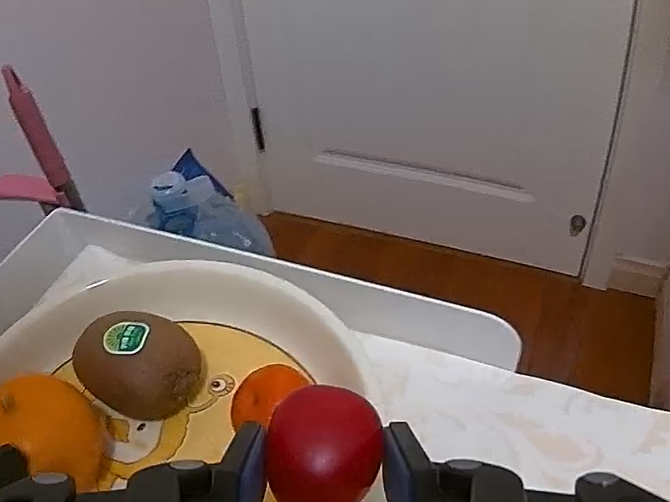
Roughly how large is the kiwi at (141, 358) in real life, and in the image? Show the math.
Real size ≈ 4.7 cm
Edge pixels: (106, 404), (171, 321)
Apparent size = √((171 − 106)² + (404 − 321)²) = 105 px
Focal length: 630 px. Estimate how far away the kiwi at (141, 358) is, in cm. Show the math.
Distance = focal length × real size ÷ apparent size = 630 × 4.7 ÷ 105 = 28.2 cm
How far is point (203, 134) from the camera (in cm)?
129.0
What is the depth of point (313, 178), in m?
1.425
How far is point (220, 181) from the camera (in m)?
1.398
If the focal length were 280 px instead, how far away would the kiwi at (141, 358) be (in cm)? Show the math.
Distance = focal length × real size ÷ apparent size = 280 × 4.7 ÷ 105 = 12.5 cm
